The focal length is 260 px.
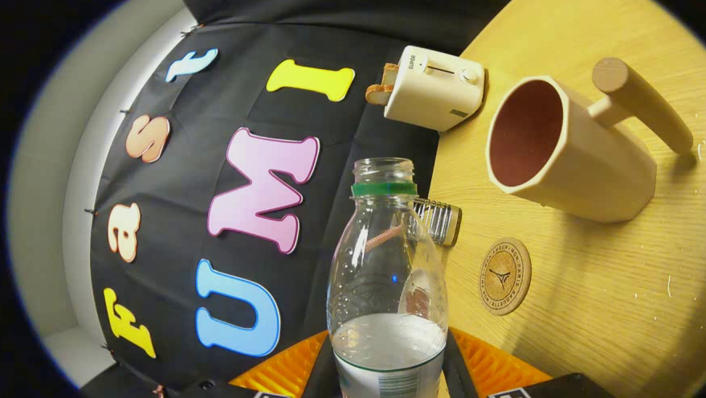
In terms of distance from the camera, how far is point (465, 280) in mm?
319

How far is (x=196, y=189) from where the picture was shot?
0.746m

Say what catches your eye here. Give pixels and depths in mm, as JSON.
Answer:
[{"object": "round cork coaster", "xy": [504, 276], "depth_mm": 235}, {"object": "bottle", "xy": [387, 303], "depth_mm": 98}]

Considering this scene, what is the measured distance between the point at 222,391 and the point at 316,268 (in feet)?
2.076

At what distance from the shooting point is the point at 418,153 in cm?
74.5

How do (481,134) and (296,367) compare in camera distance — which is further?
(481,134)

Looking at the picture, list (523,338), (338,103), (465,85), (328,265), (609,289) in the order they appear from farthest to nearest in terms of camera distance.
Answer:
(338,103), (328,265), (465,85), (523,338), (609,289)

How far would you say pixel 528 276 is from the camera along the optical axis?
7.87 inches

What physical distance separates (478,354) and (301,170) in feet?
2.298

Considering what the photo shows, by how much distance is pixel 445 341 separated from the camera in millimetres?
102

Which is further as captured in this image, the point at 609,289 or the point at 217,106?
the point at 217,106

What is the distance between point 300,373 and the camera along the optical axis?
0.288 feet

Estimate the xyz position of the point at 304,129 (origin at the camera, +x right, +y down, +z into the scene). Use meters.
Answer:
(-0.152, -0.242, 0.774)

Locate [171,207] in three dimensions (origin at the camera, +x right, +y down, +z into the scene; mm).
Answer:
(-623, 10, 740)

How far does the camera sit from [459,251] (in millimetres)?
368

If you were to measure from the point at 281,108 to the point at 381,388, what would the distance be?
0.868 m

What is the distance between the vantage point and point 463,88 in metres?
0.395

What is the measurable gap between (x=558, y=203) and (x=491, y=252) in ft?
0.593
